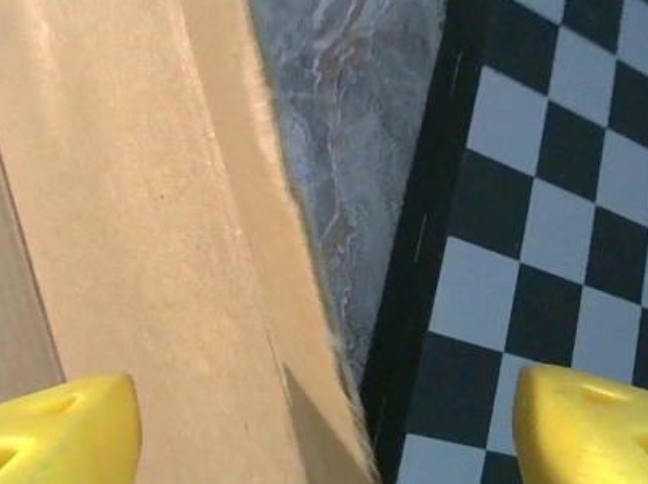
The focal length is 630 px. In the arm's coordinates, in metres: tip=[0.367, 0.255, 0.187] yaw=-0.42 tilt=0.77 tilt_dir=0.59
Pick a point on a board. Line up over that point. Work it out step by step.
Board: at (577, 210)
Where the gripper would land: (147, 339)
Error right in the image ≈ 0.197 m
Error up in the image ≈ 0.047 m
Image right, in the arm's axes = (cos(yaw), sin(yaw)) = (cos(-0.42), sin(-0.42)) = (0.913, -0.408)
Image up, in the arm's axes = (-sin(yaw), cos(yaw)) = (0.408, 0.913)
Move = error right * image right + error up * image up = 0.197 * (0.913, -0.408) + 0.047 * (0.408, 0.913) = (0.199, -0.037) m
Target = tip + move = (0.367, 0.255) + (0.199, -0.037) = (0.566, 0.218) m
Distance to move = sqrt(0.199^2 + (-0.037)^2) = 0.202 m
Lined up to begin with (within 0.02 m)? 0.202 >= 0.02, so no
